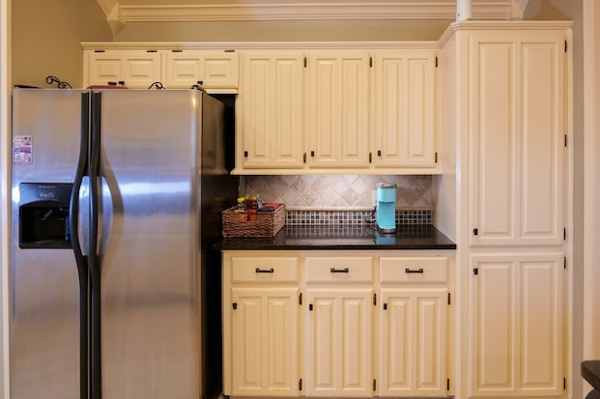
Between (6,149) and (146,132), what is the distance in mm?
673

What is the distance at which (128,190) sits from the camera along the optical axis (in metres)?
1.88

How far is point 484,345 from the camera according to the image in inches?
83.9

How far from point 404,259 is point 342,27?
1.72 metres

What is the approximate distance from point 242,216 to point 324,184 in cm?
75

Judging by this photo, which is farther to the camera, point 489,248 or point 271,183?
point 271,183

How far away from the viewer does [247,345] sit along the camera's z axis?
218cm

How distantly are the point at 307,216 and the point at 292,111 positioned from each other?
775 mm

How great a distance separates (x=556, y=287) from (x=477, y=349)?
0.54 meters

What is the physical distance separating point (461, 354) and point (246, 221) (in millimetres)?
1423

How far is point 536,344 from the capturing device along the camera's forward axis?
212 centimetres

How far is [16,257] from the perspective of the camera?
188 cm

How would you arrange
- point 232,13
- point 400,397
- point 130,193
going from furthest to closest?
point 232,13 → point 400,397 → point 130,193

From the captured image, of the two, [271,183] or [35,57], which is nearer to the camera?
[35,57]

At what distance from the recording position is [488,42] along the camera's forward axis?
6.89 ft

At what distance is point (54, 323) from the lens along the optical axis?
1901mm

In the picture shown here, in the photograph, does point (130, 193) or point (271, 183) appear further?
point (271, 183)

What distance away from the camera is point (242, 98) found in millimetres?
2509

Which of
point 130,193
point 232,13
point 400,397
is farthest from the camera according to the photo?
point 232,13

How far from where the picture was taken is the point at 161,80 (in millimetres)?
2527

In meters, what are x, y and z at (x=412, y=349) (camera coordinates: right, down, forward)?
(0.63, 0.84, 2.17)

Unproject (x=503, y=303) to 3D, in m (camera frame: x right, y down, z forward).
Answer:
(1.12, 0.57, 2.12)

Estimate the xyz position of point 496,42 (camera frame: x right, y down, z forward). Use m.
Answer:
(1.07, -0.86, 2.10)
